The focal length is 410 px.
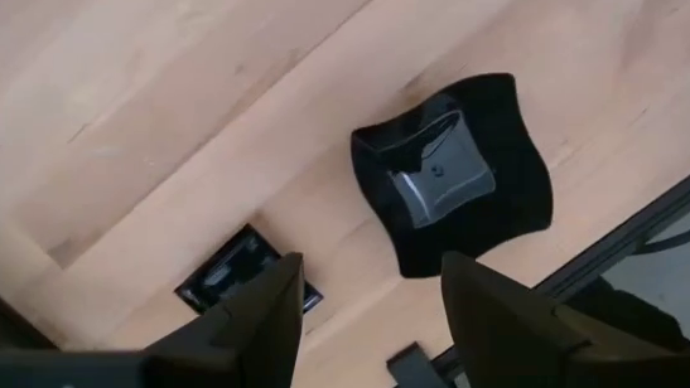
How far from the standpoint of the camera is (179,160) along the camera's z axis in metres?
0.234

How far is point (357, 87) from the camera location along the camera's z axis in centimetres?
23.0

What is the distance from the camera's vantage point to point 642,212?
0.254 m

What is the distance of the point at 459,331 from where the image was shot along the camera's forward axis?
0.094 meters

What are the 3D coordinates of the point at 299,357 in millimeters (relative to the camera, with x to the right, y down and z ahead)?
(-30, 107, 263)

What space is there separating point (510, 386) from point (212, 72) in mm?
210

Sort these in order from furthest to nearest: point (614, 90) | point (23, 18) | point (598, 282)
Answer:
point (598, 282) > point (614, 90) > point (23, 18)

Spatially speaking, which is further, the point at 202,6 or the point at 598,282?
the point at 598,282

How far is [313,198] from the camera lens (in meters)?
0.241

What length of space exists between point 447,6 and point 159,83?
0.163 metres

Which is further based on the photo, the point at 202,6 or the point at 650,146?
the point at 650,146

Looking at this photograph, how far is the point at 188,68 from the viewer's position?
22.3cm

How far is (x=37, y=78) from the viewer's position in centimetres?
22.0

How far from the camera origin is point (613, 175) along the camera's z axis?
0.250 m

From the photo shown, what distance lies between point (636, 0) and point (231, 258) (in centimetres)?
27.1

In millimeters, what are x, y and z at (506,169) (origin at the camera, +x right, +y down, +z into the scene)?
(85, -13, 216)

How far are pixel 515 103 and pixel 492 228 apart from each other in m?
0.067

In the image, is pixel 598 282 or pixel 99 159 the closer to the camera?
pixel 99 159

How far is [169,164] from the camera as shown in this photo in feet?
0.768

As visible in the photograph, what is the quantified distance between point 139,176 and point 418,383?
8.56 inches

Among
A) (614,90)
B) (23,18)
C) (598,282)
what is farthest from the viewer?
(598,282)

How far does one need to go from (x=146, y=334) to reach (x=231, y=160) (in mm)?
126

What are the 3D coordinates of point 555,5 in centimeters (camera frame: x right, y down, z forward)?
(11.6, -10.4, 22.7)
